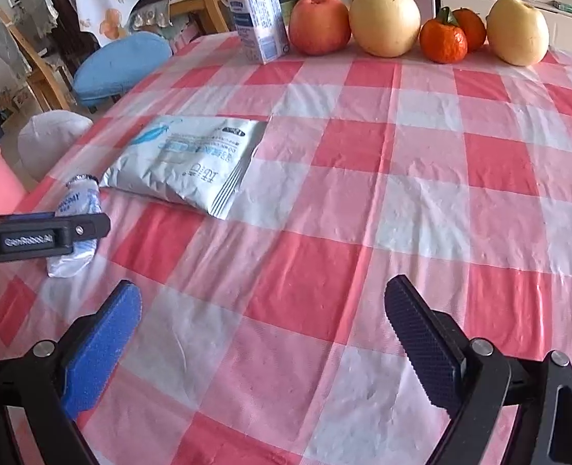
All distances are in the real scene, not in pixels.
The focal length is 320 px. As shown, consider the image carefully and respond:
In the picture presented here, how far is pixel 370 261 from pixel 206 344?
3.83 inches

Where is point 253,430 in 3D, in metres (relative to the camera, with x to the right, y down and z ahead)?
(-0.013, 0.092, 0.125)

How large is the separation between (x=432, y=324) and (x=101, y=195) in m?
0.272

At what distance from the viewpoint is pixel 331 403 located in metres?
0.127

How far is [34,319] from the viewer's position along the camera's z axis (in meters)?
0.179

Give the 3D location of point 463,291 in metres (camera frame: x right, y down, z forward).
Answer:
(0.092, 0.033, 0.143)

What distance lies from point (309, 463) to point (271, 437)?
2.2cm

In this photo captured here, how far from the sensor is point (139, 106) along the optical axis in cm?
34.2

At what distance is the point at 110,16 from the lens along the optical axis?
3.123ft

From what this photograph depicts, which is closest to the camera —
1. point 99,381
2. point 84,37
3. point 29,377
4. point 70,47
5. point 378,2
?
point 29,377

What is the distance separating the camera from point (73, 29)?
3.037 ft

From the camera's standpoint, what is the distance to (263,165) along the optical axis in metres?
0.227

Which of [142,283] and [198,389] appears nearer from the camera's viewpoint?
[198,389]

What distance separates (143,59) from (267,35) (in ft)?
1.596

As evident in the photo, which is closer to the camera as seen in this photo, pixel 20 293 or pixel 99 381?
pixel 99 381

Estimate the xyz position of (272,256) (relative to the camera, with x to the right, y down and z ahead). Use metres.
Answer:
(-0.008, 0.014, 0.181)

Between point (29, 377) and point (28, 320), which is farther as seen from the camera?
point (28, 320)

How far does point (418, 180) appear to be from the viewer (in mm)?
190

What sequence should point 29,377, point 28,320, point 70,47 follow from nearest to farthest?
point 29,377 < point 28,320 < point 70,47

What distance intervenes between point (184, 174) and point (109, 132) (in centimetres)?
19.4

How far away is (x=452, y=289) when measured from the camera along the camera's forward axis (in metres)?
0.146

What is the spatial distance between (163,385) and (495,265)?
18.7 cm

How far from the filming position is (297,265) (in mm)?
174
